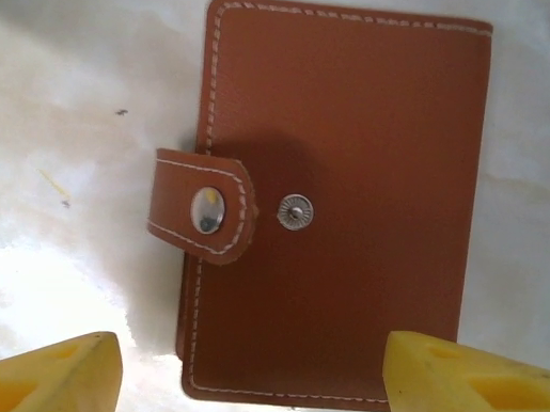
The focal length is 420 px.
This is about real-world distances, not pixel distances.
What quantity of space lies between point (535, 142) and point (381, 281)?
0.210ft

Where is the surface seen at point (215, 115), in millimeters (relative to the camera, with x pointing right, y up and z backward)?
(-15, 23, -106)

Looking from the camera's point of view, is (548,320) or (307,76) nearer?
(307,76)

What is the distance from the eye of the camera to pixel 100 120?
121 mm

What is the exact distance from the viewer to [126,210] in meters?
0.124

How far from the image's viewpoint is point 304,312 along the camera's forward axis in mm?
111

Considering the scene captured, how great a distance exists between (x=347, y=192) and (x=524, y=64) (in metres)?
0.068

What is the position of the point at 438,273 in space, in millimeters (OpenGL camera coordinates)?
(43, -18, -113)

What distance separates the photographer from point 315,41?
0.348 feet

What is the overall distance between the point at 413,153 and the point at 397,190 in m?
0.010

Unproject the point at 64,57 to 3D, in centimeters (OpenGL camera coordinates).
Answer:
(-6.2, 4.4, -11.9)

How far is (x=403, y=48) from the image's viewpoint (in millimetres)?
107

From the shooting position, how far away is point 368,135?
108 millimetres

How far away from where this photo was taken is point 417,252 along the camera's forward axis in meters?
0.112

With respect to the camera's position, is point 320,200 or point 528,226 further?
point 528,226

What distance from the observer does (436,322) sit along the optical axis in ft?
0.375

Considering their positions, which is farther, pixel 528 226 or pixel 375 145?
pixel 528 226

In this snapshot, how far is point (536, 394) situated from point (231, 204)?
6.2cm

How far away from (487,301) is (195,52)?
0.375 feet

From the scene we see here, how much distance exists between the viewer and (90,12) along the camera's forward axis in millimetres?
119

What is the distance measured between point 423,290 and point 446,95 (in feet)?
0.168
